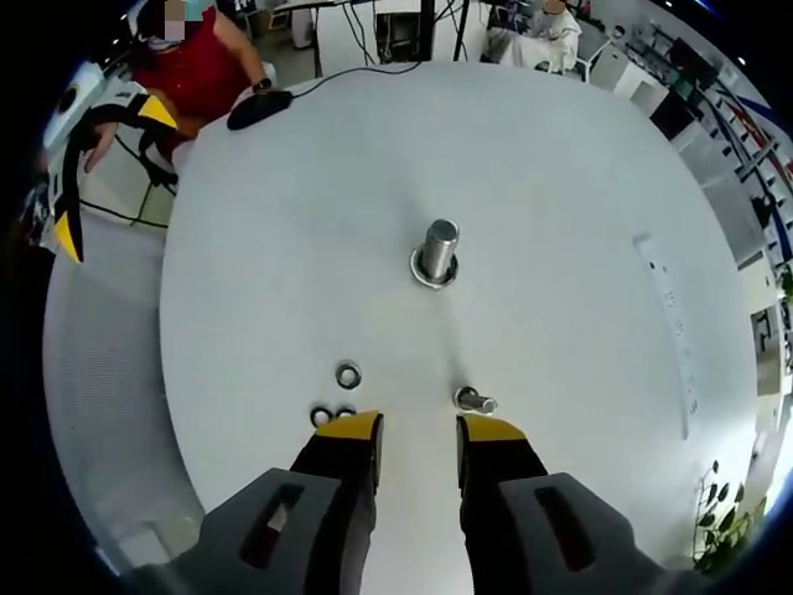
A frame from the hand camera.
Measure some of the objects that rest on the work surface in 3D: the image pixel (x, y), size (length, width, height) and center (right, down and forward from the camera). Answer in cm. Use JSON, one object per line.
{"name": "small metal bolt", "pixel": [442, 236], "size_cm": [1.9, 1.8, 6.8], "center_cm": [2.7, -2.7, 18.1]}

